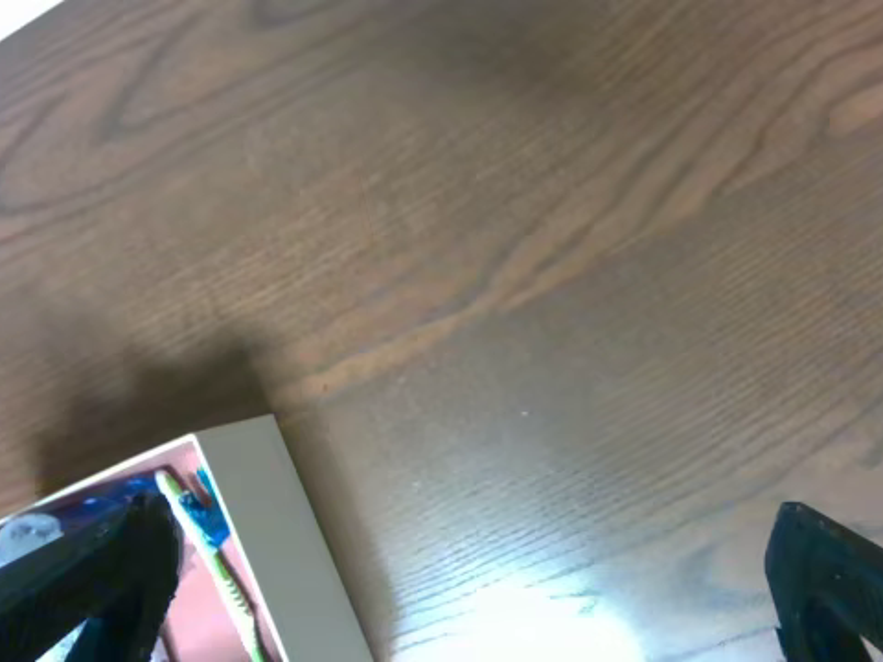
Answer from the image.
to reach the box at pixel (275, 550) do the jaws go right? True or false?

False

wrist cam: the box above or below the jaws' center line, how far
Use inches.

down by 7.0

Would the gripper still be short of the box after advancing 20 in in the direction it points? True or false?

False

